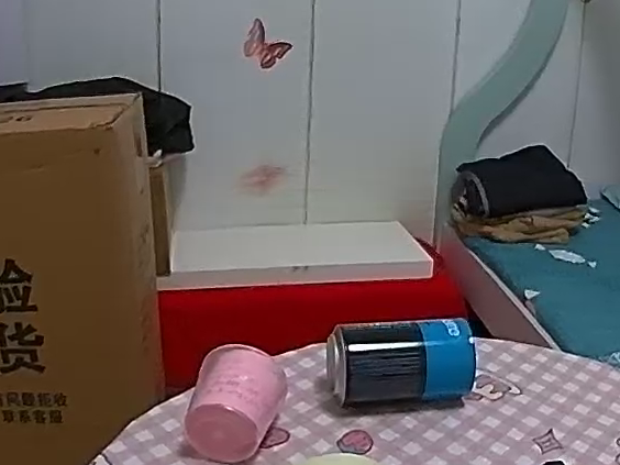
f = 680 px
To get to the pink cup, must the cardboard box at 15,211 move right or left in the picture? Right.
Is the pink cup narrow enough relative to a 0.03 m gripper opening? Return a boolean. False
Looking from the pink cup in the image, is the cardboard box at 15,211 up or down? Up.
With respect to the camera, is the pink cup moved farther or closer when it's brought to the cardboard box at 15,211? Farther.
